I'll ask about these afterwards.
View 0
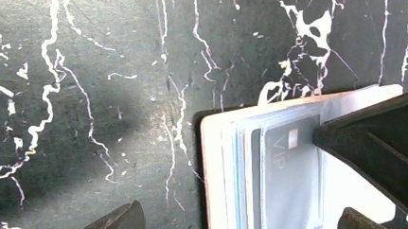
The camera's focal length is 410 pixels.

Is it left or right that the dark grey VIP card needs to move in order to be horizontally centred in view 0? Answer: left
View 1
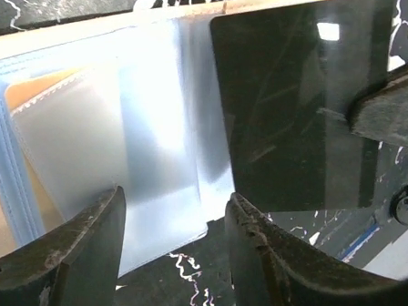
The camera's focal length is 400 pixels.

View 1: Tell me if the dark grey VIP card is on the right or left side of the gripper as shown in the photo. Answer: right
